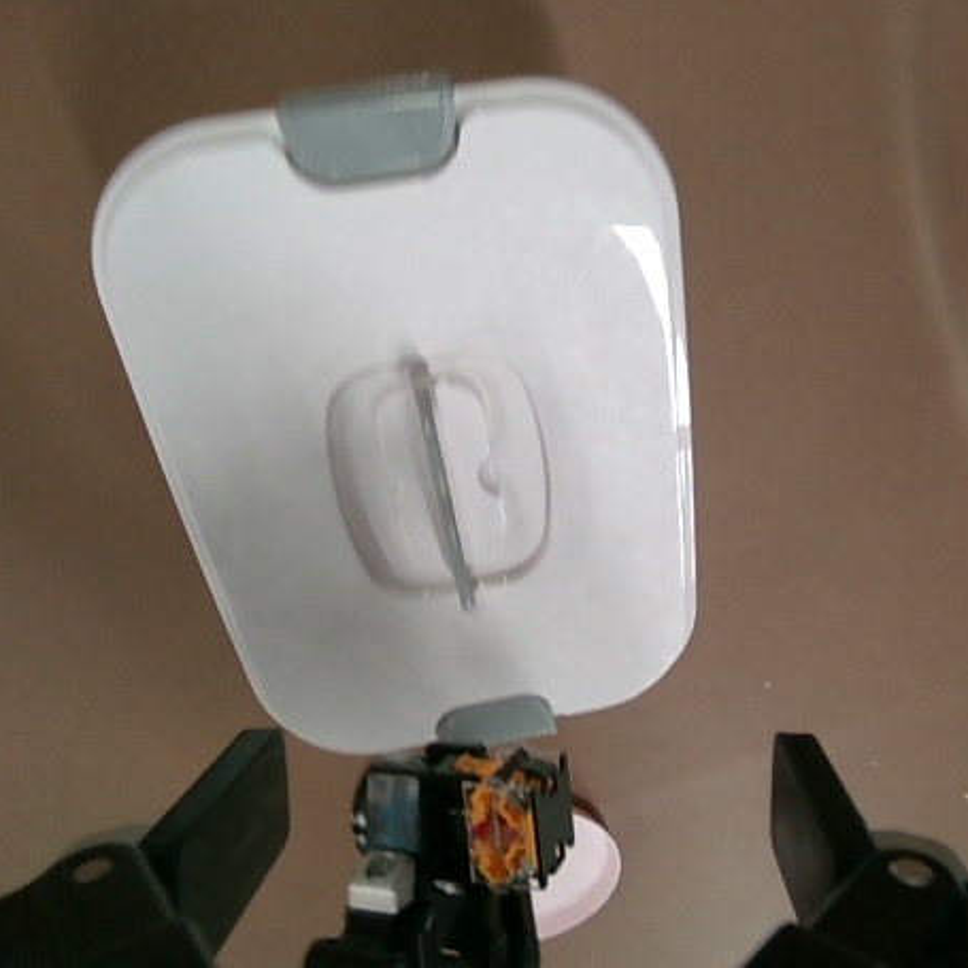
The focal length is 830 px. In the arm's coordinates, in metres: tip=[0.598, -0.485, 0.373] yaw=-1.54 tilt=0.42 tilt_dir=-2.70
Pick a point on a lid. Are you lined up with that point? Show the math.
Lid: pixel (407, 360)
Spot straight below the gripper: (462, 378)
Gap right in the picture: about -0.023 m
Gap up in the picture: about 0.011 m
Picture right, in the arm's axes = (cos(yaw), sin(yaw)) = (cos(-1.54), sin(-1.54)) = (0.031, -1.000)
Picture up, in the arm's axes = (-sin(yaw), cos(yaw)) = (1.000, 0.031)
Move = gap right * picture right + gap up * picture up = -0.023 * (0.031, -1.000) + 0.011 * (1.000, 0.031) = (0.010, 0.023) m
Goal = tip + move = (0.598, -0.485) + (0.010, 0.023) = (0.608, -0.462) m
Distance to move = sqrt(0.010^2 + 0.023^2) = 0.025 m
Lined up (within 0.02 m)? 0.025 >= 0.02, so no
